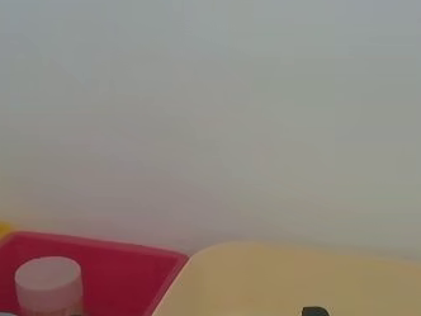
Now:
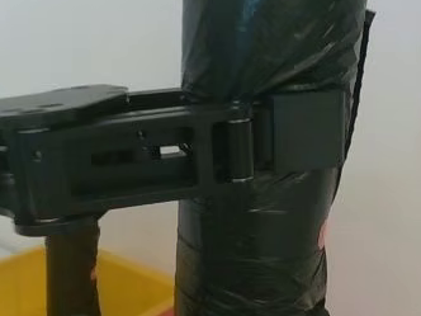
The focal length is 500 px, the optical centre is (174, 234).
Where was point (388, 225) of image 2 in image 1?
[165, 135]
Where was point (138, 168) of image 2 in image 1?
moved
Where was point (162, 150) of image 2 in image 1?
moved
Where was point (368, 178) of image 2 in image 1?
[140, 97]
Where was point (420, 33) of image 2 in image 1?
out of view
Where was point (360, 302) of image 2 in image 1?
[159, 207]
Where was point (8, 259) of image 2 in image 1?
out of view
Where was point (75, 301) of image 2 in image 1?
out of view
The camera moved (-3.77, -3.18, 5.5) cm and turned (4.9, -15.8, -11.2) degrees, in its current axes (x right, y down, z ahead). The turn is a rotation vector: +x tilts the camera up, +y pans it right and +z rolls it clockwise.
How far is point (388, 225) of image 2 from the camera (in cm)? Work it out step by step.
Same point in image 1: (165, 135)
Lens distortion: small
Corrected for the turn = (165, 135) rotated by (-4.9, 15.8, 11.2) degrees = (320, 190)
Disparity in x = 320 − 388 = -68 px
Pixels from centre = 320 − 174 = 146 px
Depth = (focal length × move right − pixels from centre × move ahead) / disparity = (500 × (-3.77) − 146 × 5.5) / (-68) = (-1885 − 803) / (-68) = -2688 / (-68) = 39.5 cm
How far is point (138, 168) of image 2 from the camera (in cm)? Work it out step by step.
Same point in image 1: it moved, so can't triangulate
Depth by eye ≈ 11.2 cm
